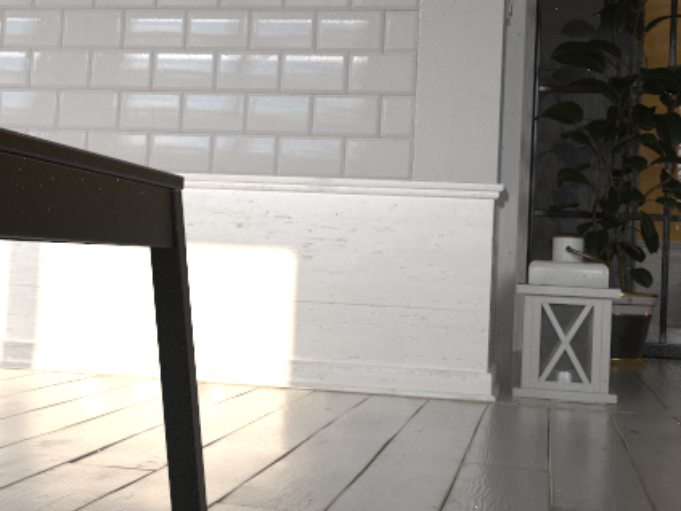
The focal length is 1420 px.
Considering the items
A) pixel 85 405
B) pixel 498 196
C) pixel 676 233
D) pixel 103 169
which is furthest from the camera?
pixel 676 233

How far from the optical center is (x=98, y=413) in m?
3.11

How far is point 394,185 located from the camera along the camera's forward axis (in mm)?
4000

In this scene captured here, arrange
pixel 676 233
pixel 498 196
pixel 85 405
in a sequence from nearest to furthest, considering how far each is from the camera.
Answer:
pixel 85 405 → pixel 498 196 → pixel 676 233

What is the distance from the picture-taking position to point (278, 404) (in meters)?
3.58

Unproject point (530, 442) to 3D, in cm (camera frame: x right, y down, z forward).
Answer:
(40, 39, 307)

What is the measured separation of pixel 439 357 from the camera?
13.1 feet

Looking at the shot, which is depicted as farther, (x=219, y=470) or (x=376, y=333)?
(x=376, y=333)

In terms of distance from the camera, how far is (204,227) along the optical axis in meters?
4.10

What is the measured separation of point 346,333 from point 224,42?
90 cm

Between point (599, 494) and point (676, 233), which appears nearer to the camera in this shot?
point (599, 494)

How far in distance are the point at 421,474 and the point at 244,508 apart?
0.53 m

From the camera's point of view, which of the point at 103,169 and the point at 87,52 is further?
the point at 87,52

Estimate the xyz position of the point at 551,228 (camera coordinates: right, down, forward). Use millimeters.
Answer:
(969, -126, 6726)

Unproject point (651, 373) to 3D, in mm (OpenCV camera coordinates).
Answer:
(1160, 441, 5535)

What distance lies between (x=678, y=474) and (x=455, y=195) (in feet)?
4.65

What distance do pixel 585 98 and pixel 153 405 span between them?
3.87 m

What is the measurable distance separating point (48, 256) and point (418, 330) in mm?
1109

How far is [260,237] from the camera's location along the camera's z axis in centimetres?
408

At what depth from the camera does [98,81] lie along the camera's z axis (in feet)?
13.5

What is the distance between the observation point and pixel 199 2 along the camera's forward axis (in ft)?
13.4

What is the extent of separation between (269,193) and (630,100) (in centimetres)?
253

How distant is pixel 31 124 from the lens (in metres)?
4.15
